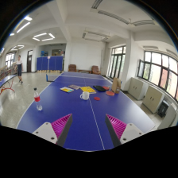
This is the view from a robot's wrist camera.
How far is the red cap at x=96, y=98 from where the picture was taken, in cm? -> Roughly 98 centimetres from the viewpoint.
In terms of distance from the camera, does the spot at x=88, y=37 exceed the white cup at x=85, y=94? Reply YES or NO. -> YES
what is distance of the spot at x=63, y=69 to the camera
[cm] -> 603 centimetres.
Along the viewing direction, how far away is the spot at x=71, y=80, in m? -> The camera is 1.65 metres from the spot at x=71, y=80.
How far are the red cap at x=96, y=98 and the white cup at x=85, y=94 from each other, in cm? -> Best guess: 19 centimetres.
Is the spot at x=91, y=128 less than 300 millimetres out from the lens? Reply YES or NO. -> NO
